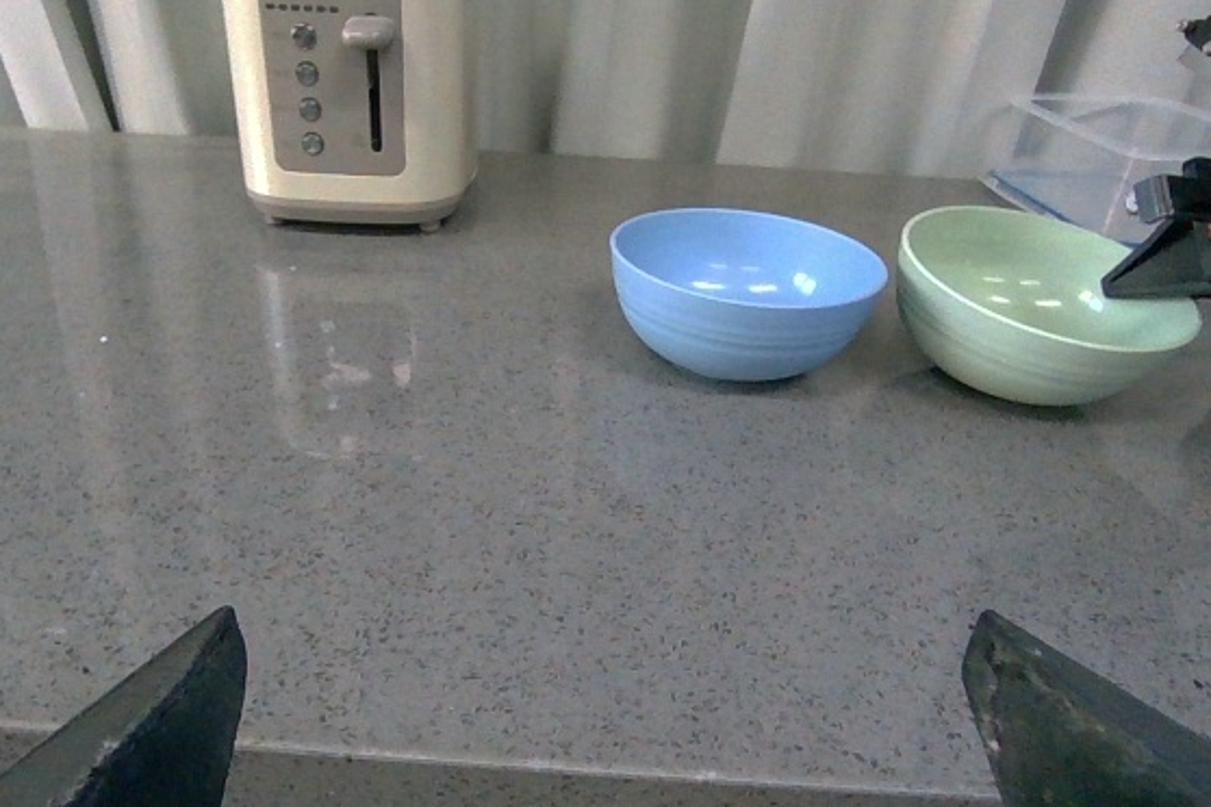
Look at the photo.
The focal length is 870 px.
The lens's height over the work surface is 19.7 centimeters.
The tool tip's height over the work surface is 12.4 centimeters.
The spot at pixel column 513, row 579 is 0.0 centimeters above the work surface.
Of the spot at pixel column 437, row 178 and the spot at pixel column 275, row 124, the spot at pixel column 437, row 178 is lower.
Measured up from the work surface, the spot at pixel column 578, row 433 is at 0.0 centimeters.
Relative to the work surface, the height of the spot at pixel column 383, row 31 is 13.0 centimeters.
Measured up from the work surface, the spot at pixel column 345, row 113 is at 8.2 centimeters.
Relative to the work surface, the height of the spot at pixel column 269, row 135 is 6.7 centimeters.
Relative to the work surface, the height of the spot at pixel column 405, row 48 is 12.0 centimeters.
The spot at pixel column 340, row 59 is 11.3 centimeters above the work surface.
